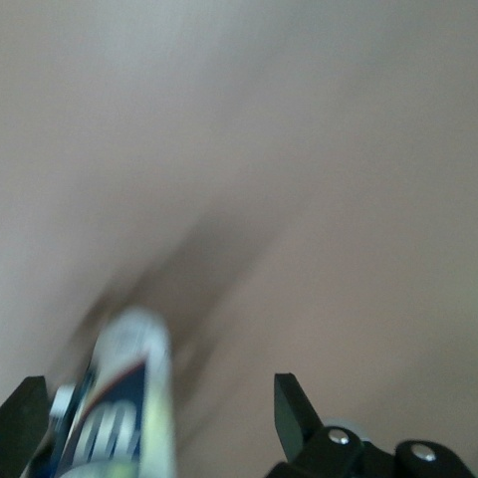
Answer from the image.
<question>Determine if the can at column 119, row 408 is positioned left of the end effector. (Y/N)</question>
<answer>Y.</answer>
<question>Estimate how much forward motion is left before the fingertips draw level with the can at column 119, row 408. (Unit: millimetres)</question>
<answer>It's 116 millimetres.</answer>
